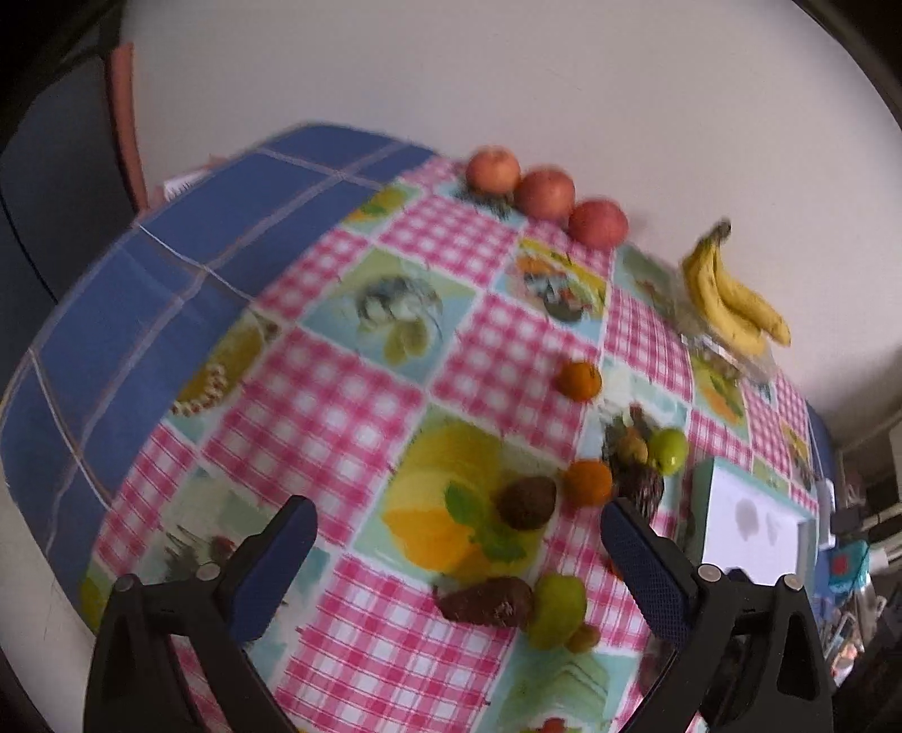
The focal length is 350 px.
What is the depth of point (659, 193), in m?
0.358
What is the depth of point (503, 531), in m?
0.216
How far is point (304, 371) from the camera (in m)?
0.234
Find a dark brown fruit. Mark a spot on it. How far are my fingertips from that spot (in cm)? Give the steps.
Where the fingertips would meet: pixel (456, 486), depth ≈ 13.1 cm
Dark brown fruit: pixel (524, 505), depth ≈ 20.2 cm
Forward = object depth − fingertip depth = 20.2 − 13.1 = 7.1 cm
Right of the fingertips ≈ 4.2 cm
Down from the fingertips ≈ 3.2 cm
Total distance = √(forward² + right² + down²) = √(7.1² + 4.2² + 3.2²) = 8.8 cm
